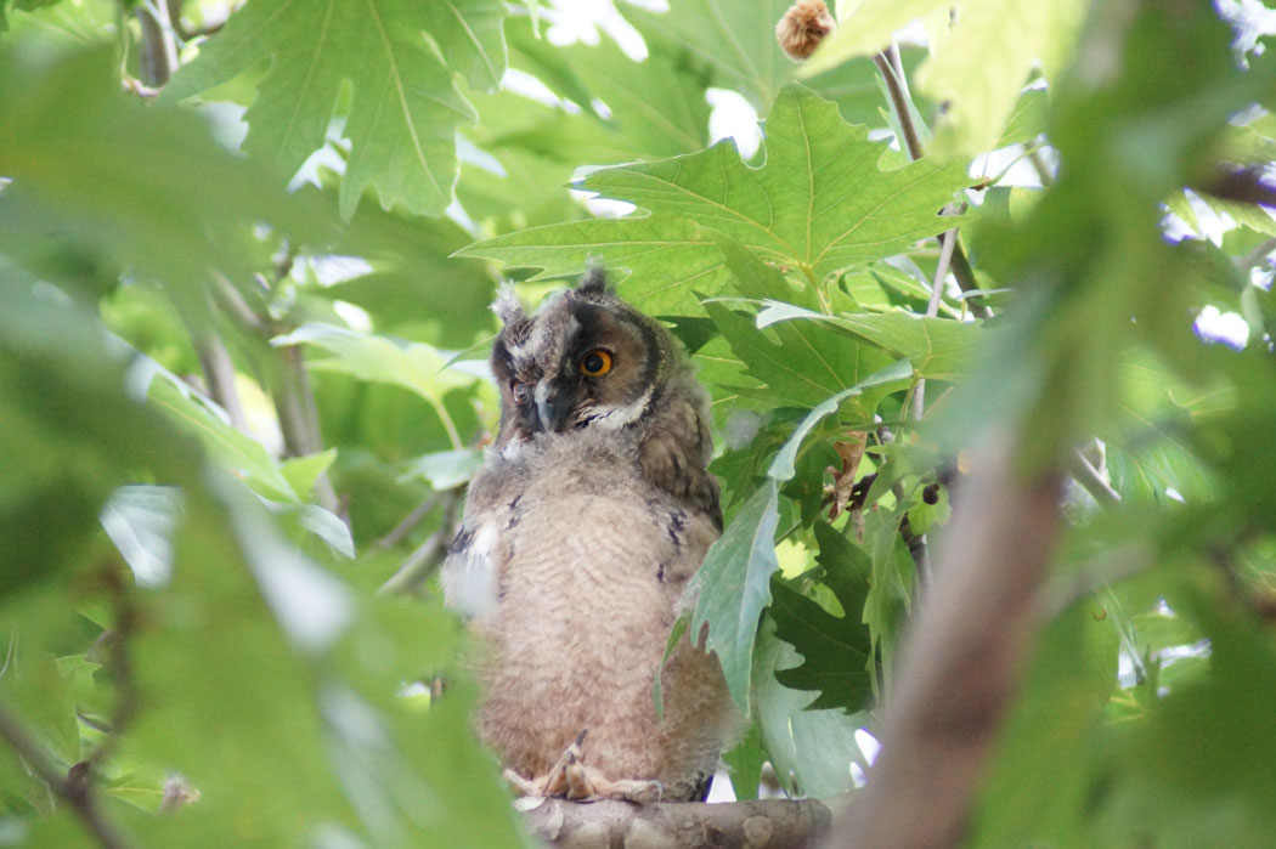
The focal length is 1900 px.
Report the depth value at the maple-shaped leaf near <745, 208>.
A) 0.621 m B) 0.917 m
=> B
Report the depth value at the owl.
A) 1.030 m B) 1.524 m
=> A
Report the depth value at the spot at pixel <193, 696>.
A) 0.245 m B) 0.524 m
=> B
